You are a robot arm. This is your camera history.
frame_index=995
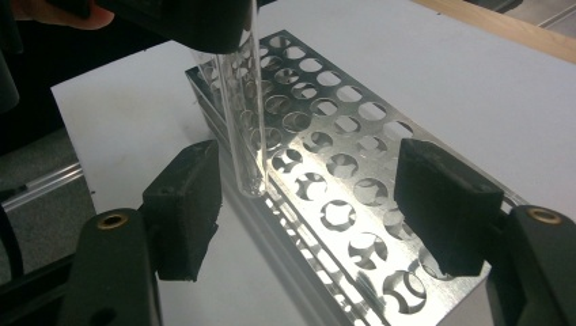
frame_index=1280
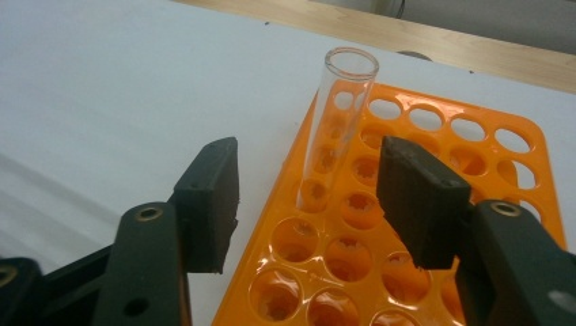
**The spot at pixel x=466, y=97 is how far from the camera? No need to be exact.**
approx. 24 cm

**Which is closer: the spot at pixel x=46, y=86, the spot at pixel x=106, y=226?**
the spot at pixel x=106, y=226

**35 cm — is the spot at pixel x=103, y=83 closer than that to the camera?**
yes

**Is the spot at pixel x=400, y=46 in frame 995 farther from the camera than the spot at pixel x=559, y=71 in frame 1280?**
yes

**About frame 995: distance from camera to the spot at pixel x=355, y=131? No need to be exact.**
approx. 19 cm

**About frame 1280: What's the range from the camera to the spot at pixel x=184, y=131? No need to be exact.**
approx. 22 cm

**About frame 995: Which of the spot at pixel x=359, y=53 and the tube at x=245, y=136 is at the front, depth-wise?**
the tube at x=245, y=136

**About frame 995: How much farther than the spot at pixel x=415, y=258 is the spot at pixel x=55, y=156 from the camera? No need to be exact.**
approx. 106 cm

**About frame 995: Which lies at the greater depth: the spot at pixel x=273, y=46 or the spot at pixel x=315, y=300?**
the spot at pixel x=273, y=46

